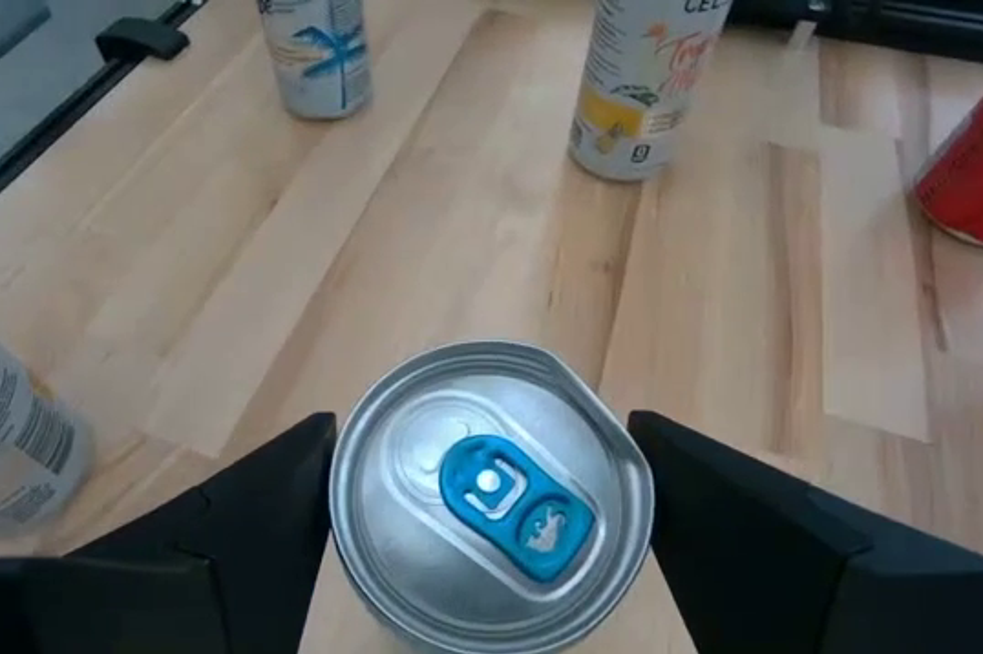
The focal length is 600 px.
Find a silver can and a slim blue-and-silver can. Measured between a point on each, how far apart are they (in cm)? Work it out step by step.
Silver can: pixel (494, 483), depth ≈ 9.2 cm
Slim blue-and-silver can: pixel (315, 28), depth ≈ 30.7 cm
Difference in the image plane ≈ 19.4 cm
Depth difference = 30.7 - 9.2 = 21.5 cm
Straight-line distance = √(difference in the image plane² + depth difference²) = √(19.4² + 21.5²) = 29.0 cm
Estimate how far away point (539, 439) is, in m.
0.10
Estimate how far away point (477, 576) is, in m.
0.09
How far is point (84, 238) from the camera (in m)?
0.30
